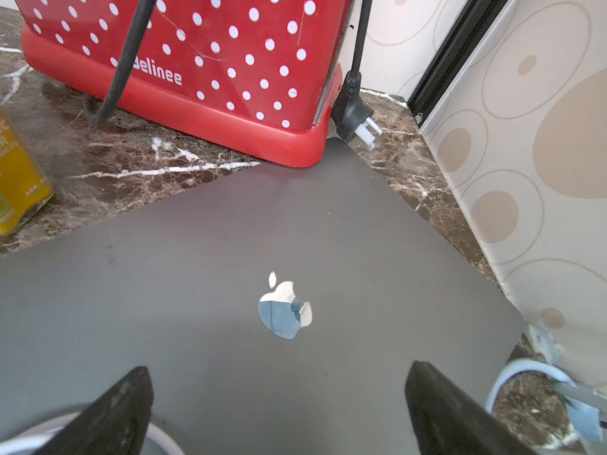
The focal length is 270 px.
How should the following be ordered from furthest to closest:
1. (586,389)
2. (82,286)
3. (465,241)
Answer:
(465,241), (586,389), (82,286)

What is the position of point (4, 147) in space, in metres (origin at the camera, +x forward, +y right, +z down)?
(0.121, -0.150, -0.038)

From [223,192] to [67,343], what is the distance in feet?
0.391

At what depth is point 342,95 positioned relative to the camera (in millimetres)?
249

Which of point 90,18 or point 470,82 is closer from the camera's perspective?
point 90,18

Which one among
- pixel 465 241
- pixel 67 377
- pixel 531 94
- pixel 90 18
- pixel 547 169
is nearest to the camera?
pixel 67 377

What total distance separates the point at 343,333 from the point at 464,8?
1.392ft

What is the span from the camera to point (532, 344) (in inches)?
9.20

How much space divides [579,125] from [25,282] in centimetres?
43.3

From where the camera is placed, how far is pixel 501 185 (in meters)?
0.326

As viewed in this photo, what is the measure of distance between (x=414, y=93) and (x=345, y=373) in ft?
1.382

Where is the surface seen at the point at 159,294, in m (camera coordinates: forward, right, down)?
(0.141, -0.080, 0.035)

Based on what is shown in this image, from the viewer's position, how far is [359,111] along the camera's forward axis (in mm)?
251

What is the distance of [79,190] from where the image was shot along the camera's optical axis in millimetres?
174

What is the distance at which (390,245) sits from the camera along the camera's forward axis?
21.4cm

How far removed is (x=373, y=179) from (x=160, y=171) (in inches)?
7.32

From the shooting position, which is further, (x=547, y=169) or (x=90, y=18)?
(x=547, y=169)

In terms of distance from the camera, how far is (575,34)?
0.277 metres

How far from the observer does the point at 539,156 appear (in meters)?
0.294

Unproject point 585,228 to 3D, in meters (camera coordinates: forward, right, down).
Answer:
(0.255, 0.245, 0.001)

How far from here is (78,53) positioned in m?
0.194

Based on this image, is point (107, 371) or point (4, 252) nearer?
point (107, 371)

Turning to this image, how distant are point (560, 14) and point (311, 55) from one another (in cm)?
29.6
